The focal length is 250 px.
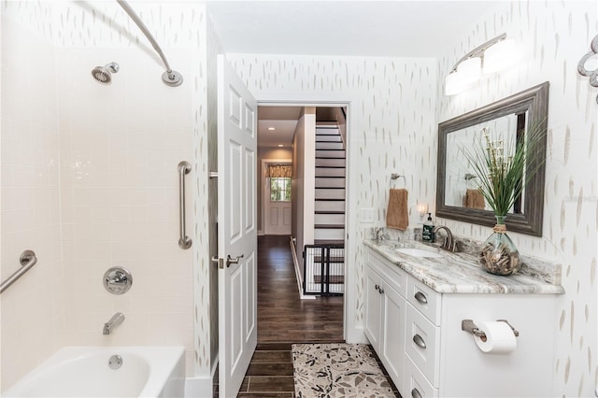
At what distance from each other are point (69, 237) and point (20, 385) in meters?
0.75

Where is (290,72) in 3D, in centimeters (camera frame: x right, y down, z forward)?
(-7, -106, 214)

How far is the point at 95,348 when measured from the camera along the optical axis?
1.58m

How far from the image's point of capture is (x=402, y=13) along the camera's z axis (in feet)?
5.32

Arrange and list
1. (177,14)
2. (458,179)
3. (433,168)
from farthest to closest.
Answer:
(433,168) → (458,179) → (177,14)

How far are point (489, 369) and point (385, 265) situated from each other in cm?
75

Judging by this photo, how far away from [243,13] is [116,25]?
0.77 metres

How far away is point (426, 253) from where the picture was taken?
6.31 ft

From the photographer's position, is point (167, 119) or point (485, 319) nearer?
point (485, 319)

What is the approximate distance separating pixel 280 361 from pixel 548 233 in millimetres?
1905

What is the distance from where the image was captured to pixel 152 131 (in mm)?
1571

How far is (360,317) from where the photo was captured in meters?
2.26

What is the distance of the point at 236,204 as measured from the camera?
1643 millimetres

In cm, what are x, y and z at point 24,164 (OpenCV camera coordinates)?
(-143, -18, 132)

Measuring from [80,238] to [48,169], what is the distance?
0.44 metres

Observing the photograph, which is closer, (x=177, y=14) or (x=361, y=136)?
(x=177, y=14)

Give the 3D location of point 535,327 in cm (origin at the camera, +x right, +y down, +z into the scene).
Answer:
(109, 59, 118)

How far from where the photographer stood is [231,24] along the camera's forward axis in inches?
68.4

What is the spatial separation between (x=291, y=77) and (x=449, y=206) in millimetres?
1654

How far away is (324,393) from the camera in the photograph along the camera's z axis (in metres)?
1.67

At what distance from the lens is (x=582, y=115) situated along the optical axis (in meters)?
1.09

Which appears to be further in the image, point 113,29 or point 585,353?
point 113,29

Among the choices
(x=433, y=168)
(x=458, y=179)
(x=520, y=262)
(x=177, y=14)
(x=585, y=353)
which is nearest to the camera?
(x=585, y=353)
